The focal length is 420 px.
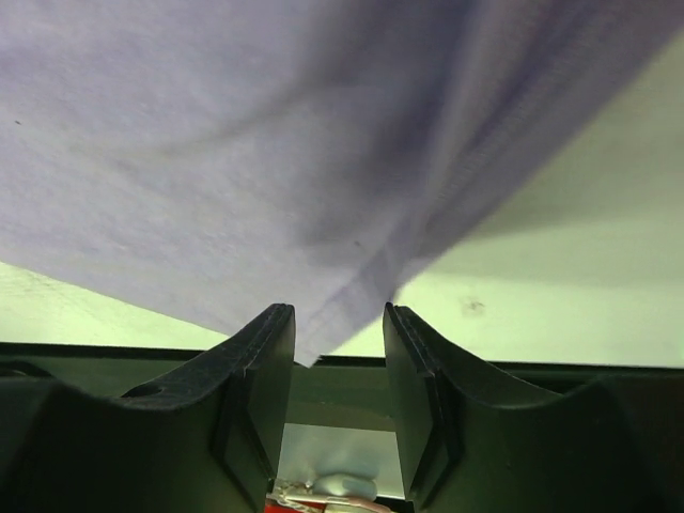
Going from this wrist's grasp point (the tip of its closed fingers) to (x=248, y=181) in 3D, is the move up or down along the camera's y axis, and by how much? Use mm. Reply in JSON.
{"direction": "up", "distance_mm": 43}

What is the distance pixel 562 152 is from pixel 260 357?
9.5cm

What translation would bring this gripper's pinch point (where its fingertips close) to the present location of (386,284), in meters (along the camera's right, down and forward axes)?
(0.023, -0.006, 0.029)

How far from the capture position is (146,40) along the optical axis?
105 millimetres

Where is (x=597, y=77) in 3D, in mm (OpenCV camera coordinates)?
(59, -41, 95)

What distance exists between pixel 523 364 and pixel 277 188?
16.4cm

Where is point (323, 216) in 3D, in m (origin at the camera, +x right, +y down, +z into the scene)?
(-0.006, -0.014, 0.149)

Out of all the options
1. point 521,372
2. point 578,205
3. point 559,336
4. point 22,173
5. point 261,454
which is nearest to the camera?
point 261,454

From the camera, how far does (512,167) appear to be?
4.69 inches

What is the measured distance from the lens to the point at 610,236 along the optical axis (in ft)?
0.444

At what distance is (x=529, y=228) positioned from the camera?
0.453 feet

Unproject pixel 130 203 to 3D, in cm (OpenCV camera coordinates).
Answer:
(-8.0, -2.0, 16.0)

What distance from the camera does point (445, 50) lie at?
9.6 centimetres

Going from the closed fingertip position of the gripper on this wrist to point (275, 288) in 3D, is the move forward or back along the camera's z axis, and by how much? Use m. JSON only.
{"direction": "forward", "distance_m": 0.045}

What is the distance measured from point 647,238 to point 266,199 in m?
0.125

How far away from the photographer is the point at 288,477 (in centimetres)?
68.9

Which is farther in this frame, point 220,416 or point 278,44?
point 278,44

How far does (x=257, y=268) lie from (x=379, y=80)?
0.103m

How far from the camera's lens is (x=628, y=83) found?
0.096 m

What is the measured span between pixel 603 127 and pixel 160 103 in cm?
11.9

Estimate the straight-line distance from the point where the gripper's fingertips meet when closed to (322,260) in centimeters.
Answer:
2.8

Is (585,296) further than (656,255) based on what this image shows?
Yes

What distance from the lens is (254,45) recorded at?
0.332 ft

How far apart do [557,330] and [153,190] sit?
7.01 inches

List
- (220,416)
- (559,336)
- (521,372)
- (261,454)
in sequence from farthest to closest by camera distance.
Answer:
(521,372) > (559,336) > (261,454) > (220,416)

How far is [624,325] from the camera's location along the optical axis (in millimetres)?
176
